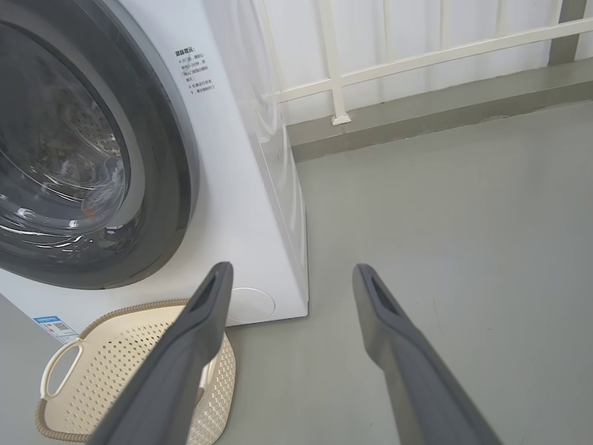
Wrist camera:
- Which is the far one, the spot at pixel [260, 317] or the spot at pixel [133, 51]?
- The spot at pixel [260, 317]
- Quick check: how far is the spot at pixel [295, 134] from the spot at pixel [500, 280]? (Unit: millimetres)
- 788 millimeters
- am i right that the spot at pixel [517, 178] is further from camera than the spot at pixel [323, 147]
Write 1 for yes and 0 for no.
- 0
